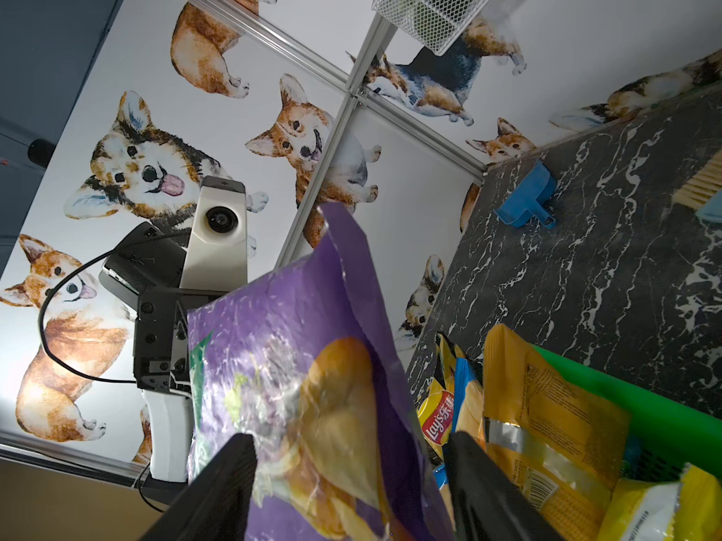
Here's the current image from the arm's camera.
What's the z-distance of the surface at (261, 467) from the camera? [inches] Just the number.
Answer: 5.1
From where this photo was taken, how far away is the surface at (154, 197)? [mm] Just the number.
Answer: 693
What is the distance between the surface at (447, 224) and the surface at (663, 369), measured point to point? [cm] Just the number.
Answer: 60.8
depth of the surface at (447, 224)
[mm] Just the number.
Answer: 904
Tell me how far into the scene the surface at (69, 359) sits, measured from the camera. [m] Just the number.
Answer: 0.665
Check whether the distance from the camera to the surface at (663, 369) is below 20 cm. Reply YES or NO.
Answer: NO.
